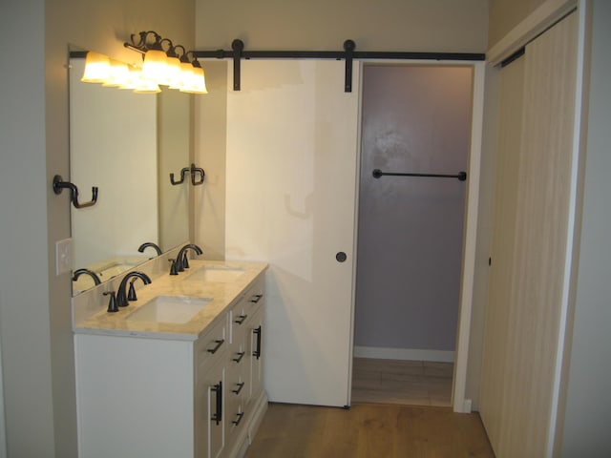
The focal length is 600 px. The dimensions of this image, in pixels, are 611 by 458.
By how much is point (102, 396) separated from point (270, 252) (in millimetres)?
1507

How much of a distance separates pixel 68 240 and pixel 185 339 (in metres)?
0.56

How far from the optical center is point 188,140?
11.5ft

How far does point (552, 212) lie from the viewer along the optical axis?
227 centimetres

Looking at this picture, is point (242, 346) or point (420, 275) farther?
point (420, 275)

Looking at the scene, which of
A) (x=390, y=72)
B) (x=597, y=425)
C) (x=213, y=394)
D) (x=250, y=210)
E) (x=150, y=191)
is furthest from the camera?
(x=390, y=72)

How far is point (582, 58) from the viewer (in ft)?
6.64

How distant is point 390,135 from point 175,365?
2730mm

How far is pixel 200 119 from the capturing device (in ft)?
11.6

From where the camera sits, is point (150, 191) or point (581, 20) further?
point (150, 191)

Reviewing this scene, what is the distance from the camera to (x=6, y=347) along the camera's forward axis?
82.6 inches

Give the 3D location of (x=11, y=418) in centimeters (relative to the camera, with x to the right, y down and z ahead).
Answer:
(-104, 67, 213)

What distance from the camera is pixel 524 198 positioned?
2.67 m

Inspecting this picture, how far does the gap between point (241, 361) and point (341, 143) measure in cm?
135

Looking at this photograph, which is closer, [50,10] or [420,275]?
[50,10]

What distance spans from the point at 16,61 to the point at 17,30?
0.10 m

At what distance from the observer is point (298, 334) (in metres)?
3.62

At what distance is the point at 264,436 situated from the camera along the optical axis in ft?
10.8

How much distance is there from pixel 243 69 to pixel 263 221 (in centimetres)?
90

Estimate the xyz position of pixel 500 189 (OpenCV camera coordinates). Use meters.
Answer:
(1.06, -0.22, 3.25)

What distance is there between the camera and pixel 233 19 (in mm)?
3490

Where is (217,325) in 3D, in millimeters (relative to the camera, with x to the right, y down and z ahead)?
(-371, 407, 2518)

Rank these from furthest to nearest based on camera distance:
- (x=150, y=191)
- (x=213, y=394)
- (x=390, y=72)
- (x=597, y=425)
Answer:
(x=390, y=72), (x=150, y=191), (x=213, y=394), (x=597, y=425)
